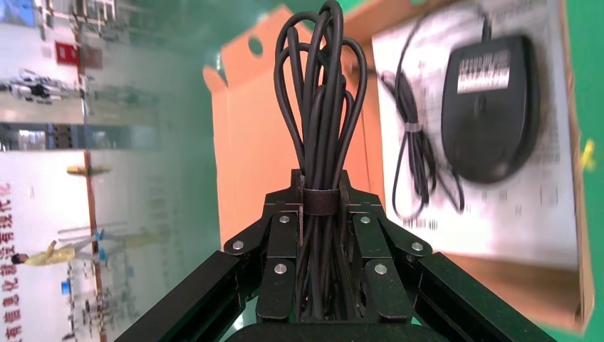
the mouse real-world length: 10.3 centimetres
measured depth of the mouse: 22.1 centimetres
